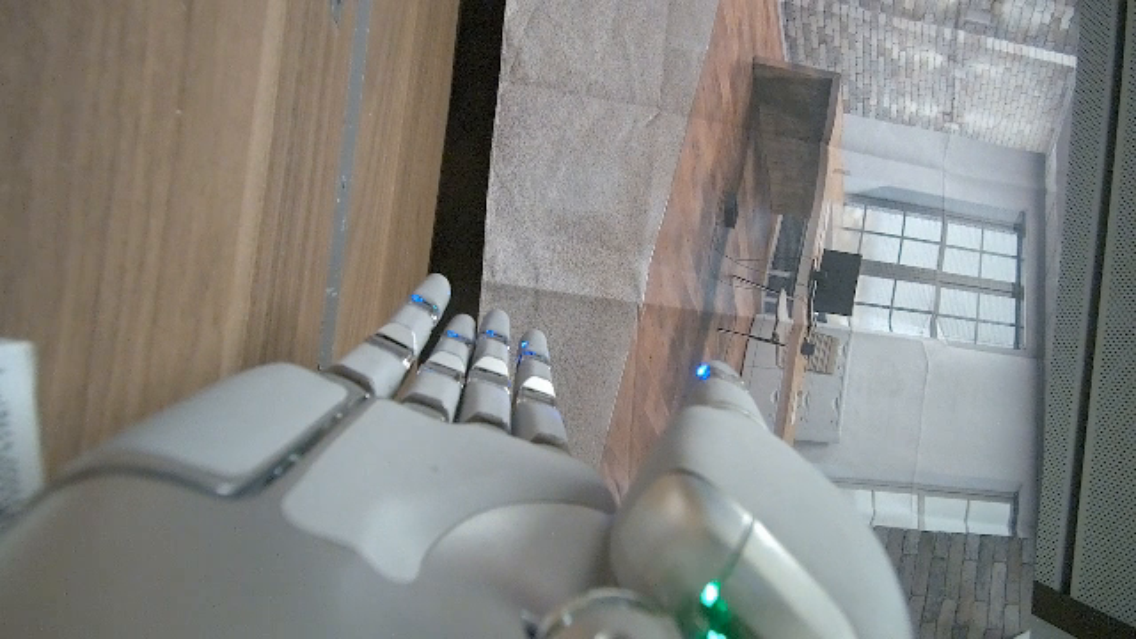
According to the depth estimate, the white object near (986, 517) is 543 mm from the camera.
